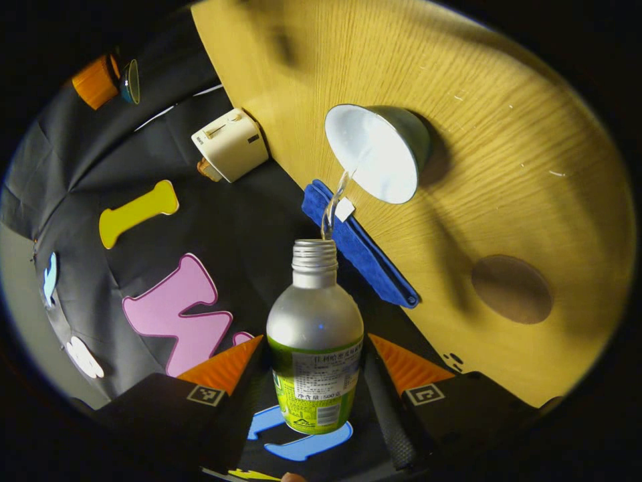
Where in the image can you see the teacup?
(379, 150)

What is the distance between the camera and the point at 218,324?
39.7 centimetres

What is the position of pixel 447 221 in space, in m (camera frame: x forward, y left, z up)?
(0.163, -0.111, 0.019)

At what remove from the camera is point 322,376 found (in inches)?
3.85

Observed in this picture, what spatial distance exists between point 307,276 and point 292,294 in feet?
0.050

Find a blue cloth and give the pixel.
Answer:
(358, 245)

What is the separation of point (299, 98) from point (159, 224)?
49.3cm

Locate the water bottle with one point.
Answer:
(315,335)

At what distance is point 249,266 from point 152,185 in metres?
0.415

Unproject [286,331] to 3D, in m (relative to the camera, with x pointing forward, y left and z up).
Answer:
(0.104, 0.018, -0.054)

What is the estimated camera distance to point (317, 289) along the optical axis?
11.5 centimetres

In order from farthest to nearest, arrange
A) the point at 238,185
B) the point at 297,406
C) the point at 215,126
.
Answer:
the point at 238,185 → the point at 215,126 → the point at 297,406

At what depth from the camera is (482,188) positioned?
0.106m

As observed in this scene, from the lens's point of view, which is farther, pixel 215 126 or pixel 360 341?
pixel 215 126

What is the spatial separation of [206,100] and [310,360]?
0.660 m

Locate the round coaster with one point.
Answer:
(511, 288)

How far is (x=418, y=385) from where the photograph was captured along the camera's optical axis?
70 millimetres

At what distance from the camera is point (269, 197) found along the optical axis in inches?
20.84

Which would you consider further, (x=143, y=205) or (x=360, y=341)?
(x=143, y=205)

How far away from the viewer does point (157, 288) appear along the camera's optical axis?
396mm

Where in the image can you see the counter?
(489, 168)

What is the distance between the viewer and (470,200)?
123 mm
